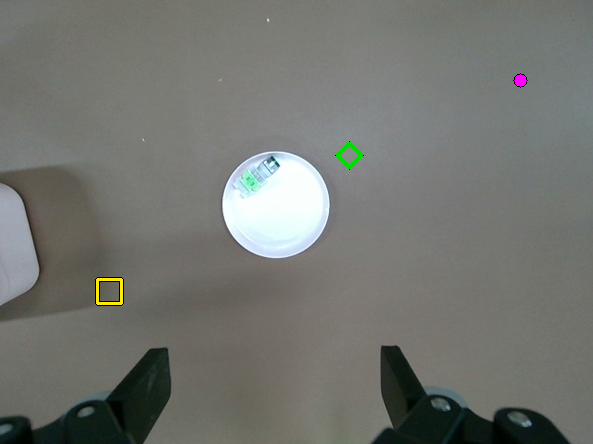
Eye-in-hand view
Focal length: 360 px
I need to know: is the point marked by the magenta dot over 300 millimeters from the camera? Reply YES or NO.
YES
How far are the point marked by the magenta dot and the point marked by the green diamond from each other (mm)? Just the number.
331
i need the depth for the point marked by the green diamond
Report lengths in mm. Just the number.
633
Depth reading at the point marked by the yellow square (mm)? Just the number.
644
